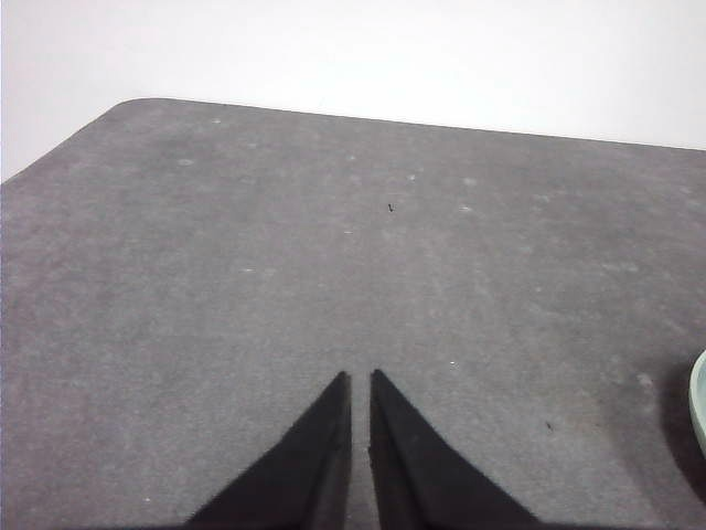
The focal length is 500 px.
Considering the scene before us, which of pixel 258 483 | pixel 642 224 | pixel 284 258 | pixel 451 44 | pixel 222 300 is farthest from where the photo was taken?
pixel 451 44

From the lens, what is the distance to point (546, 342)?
0.333m

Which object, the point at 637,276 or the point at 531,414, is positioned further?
the point at 637,276

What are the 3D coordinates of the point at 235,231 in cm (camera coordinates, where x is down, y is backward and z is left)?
(-2.8, -41.1, 10.3)

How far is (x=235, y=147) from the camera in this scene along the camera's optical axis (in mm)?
568

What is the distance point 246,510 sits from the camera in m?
0.070

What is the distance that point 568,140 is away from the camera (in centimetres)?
71.1

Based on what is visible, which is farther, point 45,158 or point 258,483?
point 45,158

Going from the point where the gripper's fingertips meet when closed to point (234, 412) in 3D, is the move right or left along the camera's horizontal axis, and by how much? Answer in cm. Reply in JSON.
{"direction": "left", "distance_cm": 6.6}

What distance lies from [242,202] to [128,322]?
0.585 ft

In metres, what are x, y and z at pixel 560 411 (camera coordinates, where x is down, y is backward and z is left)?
(0.082, -0.283, -0.112)

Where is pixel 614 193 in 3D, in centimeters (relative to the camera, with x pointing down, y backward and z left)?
(-8.1, -56.3, -28.4)

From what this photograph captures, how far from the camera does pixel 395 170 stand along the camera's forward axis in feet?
1.834

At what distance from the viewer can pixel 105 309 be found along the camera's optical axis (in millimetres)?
314

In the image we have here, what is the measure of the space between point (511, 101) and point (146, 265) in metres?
0.539

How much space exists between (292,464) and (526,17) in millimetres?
686

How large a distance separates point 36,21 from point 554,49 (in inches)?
25.80

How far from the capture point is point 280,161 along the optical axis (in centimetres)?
54.6

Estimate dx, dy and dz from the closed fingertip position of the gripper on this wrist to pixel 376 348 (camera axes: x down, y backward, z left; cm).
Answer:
(2.2, -18.8, -0.9)

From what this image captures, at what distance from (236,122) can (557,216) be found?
1.322 ft

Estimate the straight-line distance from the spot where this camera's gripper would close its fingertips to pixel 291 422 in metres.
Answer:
0.148

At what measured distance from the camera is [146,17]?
2.051 feet

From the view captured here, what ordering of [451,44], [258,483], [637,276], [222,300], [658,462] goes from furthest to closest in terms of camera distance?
[451,44] → [637,276] → [222,300] → [658,462] → [258,483]

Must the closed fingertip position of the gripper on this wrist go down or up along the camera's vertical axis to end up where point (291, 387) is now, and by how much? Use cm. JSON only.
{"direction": "down", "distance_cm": 3.7}

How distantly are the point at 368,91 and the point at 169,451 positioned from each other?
558mm

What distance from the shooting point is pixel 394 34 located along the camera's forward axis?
64.1 centimetres
